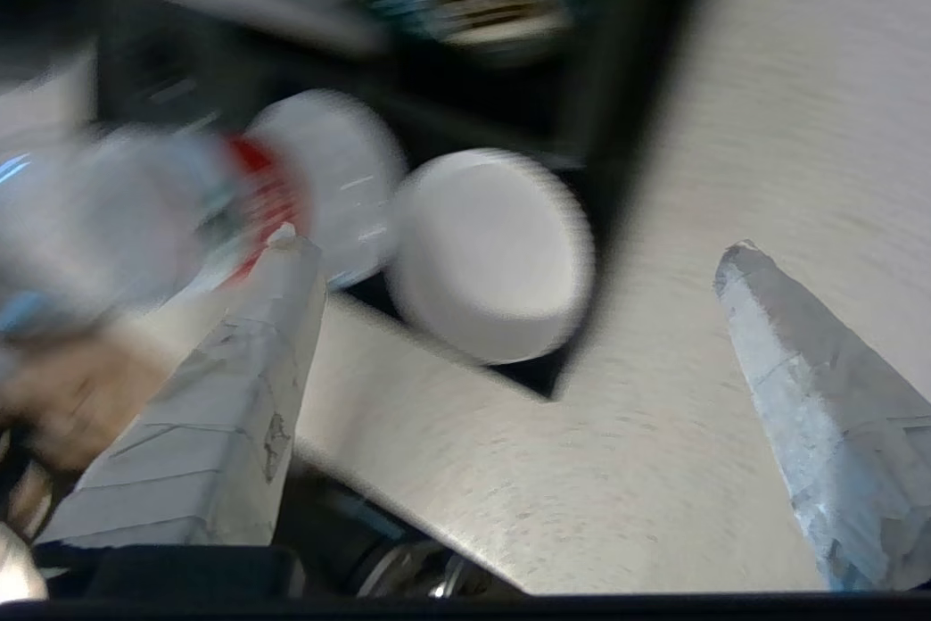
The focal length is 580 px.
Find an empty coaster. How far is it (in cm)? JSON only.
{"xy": [490, 255], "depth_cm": 27.8}
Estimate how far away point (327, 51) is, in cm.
25.4
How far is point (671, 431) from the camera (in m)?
0.27
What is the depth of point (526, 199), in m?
0.27
